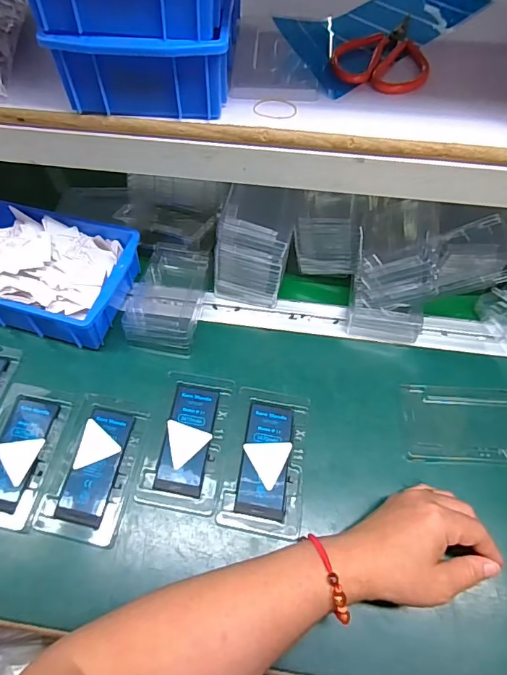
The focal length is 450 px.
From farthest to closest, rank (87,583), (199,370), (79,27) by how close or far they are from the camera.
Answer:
1. (199,370)
2. (87,583)
3. (79,27)

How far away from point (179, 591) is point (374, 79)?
1.431 ft

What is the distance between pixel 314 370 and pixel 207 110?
11.08 inches

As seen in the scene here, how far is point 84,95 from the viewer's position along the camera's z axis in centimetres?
32.2

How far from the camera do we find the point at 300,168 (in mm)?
375

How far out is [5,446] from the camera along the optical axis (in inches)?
17.06

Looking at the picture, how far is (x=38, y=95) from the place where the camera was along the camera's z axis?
0.347 m

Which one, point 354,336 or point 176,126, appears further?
point 354,336

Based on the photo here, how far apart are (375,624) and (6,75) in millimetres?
544

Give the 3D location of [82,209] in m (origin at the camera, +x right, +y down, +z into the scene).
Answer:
(-0.223, -0.167, 0.562)

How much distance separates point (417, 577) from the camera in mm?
354

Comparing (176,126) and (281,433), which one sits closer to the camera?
(176,126)

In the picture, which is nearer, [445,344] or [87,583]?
[87,583]

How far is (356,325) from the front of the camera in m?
0.503

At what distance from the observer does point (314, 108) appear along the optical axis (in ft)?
1.154

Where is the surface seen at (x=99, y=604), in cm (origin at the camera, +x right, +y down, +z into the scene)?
(-12.7, 21.7, 38.9)

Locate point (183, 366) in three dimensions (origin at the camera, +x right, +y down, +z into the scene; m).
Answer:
(-0.075, 0.029, 0.483)

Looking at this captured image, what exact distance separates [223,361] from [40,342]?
0.206 m

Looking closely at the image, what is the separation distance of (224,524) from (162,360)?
0.172 metres

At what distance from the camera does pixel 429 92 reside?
0.368 m

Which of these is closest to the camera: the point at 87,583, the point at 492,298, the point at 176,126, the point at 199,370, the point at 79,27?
the point at 79,27

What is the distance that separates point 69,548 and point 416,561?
10.97 inches

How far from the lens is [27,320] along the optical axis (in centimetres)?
47.4
